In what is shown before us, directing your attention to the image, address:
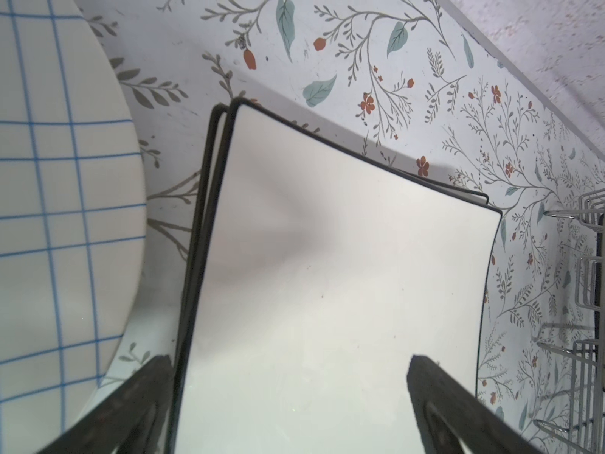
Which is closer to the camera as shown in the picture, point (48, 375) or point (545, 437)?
point (48, 375)

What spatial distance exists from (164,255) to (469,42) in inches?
12.48

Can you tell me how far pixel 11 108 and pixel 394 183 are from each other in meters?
0.178

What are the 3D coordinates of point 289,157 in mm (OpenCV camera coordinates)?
(-7, -30, 117)

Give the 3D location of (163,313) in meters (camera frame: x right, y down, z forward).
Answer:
(-0.066, 0.038, 0.117)

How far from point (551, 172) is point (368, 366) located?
1.214 feet

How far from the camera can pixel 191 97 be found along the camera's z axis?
0.124 meters

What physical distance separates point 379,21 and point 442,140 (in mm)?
104

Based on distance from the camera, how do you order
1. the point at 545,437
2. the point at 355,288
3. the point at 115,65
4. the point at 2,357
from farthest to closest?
the point at 545,437, the point at 355,288, the point at 115,65, the point at 2,357

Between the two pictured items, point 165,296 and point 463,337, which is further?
point 463,337

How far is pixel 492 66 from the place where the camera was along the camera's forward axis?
10.72 inches

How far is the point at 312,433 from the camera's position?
0.136 meters

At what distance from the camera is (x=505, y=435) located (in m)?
0.065

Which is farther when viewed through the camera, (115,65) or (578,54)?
(578,54)

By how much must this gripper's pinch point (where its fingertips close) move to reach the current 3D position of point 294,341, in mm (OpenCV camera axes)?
(1, 3, 33)

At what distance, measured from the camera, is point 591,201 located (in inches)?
14.26

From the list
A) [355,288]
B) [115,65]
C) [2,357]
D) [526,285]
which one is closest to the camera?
[2,357]

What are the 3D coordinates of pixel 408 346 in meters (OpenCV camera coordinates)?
(0.069, 0.073, 0.169)

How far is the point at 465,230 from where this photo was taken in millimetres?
189

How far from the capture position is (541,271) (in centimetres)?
32.8

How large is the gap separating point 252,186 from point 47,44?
3.55 inches

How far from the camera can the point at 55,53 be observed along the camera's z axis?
9.1 centimetres

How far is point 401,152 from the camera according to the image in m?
0.201

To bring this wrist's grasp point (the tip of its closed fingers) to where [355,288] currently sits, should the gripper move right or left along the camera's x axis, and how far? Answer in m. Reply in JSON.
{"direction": "right", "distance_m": 0.035}

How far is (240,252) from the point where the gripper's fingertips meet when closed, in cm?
4.7

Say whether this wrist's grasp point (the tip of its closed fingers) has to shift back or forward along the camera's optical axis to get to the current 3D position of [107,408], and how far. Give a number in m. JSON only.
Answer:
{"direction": "back", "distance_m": 0.035}

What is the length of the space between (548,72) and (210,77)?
455mm
